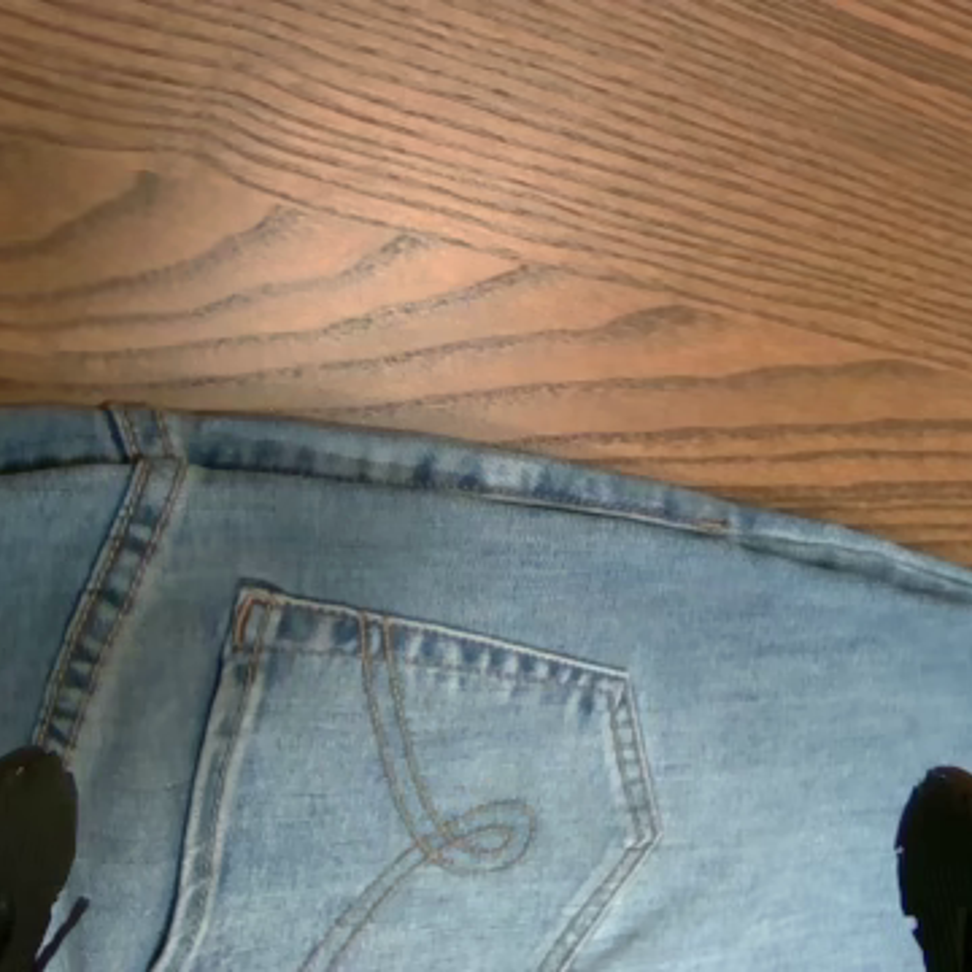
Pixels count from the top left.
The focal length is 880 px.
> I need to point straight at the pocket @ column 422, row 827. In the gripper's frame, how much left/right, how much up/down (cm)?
left by 2 centimeters, down by 12 centimeters
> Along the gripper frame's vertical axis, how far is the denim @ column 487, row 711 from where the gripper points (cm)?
down by 10 centimeters
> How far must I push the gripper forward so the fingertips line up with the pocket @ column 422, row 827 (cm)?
about 11 centimeters
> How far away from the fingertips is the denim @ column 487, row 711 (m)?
about 0.16 meters
